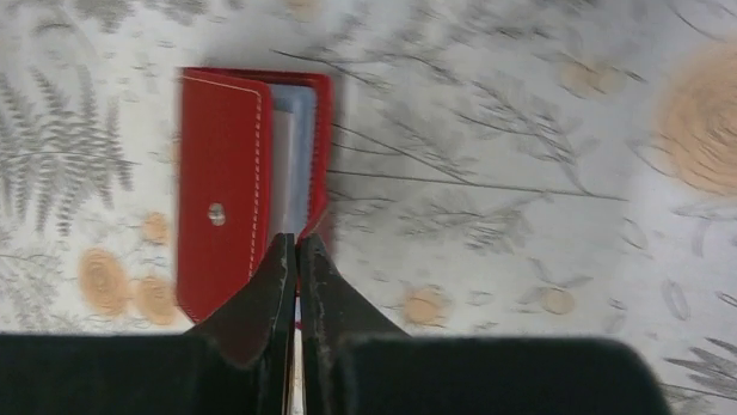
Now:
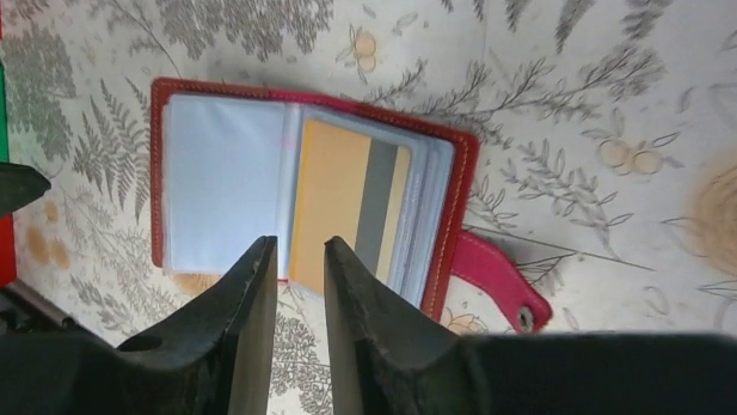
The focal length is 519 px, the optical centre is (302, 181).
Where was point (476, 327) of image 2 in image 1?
[437, 298]
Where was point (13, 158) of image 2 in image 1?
out of view
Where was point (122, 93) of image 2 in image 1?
[25, 85]
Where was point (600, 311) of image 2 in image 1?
[573, 257]
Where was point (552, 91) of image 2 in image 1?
[503, 17]
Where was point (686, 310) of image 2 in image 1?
[664, 240]
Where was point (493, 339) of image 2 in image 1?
on the gripper
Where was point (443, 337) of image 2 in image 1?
on the gripper
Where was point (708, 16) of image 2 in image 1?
out of view
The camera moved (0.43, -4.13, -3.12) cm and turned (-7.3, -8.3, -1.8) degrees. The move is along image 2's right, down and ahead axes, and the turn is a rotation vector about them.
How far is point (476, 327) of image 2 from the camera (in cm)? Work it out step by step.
In image 1: (437, 298)
Lens distortion: small
With the camera's turn undone = (437, 298) rotated by (7.3, 8.3, 1.8) degrees = (514, 239)
Shift in y = 239 - 327 = -88 px
Pixels from centre = 239 - 181 = 58 px
Depth = (focal length * move down - pixels from centre * move ahead) / shift = (519 * (-4.13) - 58 * (-3.12)) / (-88) = (-2143.47 - (-180.96)) / (-88) = -1962.51 / (-88) = 22.3 cm
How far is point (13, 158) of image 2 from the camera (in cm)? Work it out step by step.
In image 1: out of view, so can't triangulate
Estimated depth: about 45.9 cm
